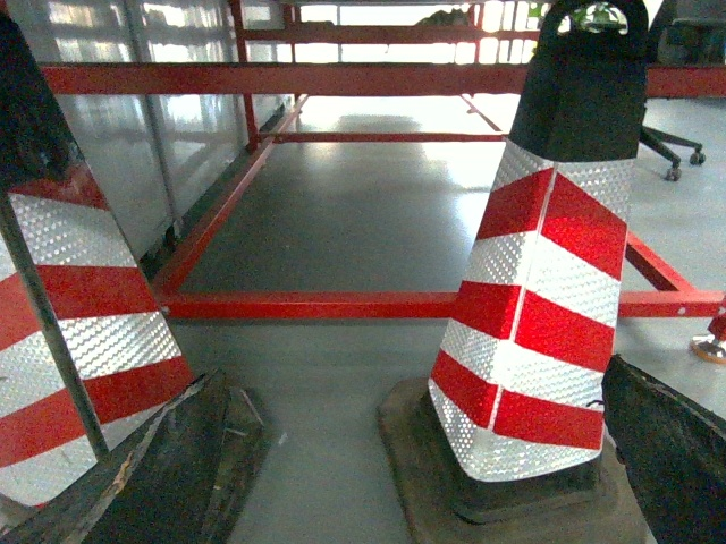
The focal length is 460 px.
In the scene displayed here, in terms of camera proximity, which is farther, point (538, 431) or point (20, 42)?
point (538, 431)

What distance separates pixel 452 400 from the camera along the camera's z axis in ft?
2.140

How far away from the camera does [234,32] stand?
1.927 m

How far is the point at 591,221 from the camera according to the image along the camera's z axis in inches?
18.75

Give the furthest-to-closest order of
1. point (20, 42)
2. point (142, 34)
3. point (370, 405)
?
point (142, 34), point (370, 405), point (20, 42)

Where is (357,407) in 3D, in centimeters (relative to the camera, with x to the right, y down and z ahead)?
(-2.9, 22.8, 83.9)

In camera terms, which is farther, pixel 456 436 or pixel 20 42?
pixel 456 436

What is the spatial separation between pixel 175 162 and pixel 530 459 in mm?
1197

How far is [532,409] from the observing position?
56.3cm

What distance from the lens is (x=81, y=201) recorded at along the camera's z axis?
0.474 meters

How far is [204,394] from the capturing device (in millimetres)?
90

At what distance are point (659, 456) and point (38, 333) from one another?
527mm

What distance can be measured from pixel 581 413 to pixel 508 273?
224 millimetres

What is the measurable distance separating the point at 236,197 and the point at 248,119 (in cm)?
73.3

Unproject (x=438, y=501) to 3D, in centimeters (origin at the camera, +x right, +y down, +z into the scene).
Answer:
(9.2, 31.3, 65.3)

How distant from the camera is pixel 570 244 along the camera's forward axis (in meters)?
0.482

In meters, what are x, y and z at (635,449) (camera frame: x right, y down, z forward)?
(0.052, 0.033, 0.091)

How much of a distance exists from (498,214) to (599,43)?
0.193m

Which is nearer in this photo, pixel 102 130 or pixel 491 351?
pixel 491 351

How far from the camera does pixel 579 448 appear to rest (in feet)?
1.997

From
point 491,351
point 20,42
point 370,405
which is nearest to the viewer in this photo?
point 20,42

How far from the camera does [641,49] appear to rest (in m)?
0.427

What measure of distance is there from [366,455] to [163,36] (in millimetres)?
1215
